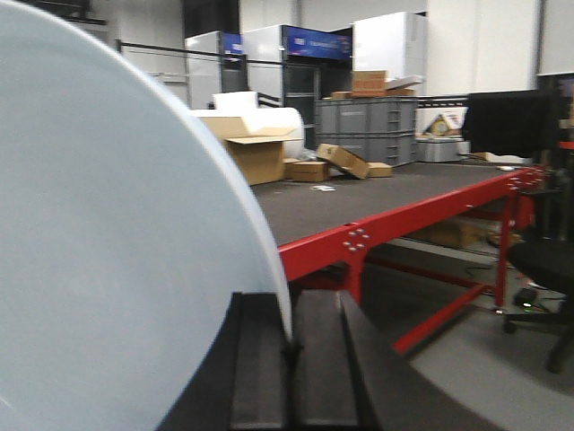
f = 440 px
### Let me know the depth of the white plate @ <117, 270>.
14.9 centimetres

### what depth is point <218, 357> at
8.7 centimetres

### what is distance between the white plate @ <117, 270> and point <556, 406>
198.0 centimetres

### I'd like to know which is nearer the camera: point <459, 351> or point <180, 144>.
point <180, 144>

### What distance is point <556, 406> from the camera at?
165.5 centimetres

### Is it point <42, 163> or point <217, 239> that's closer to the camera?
point <217, 239>

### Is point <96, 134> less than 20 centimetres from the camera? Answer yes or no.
yes

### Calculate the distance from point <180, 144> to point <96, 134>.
3.6 centimetres

